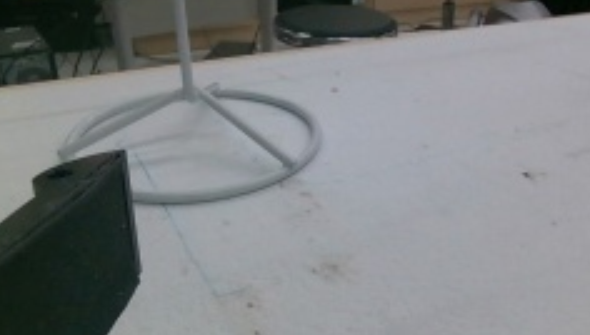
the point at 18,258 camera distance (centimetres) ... 6
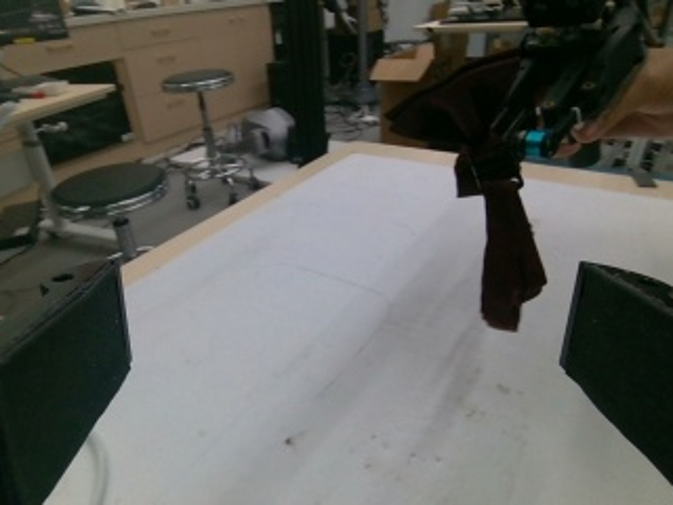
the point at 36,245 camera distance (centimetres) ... 193
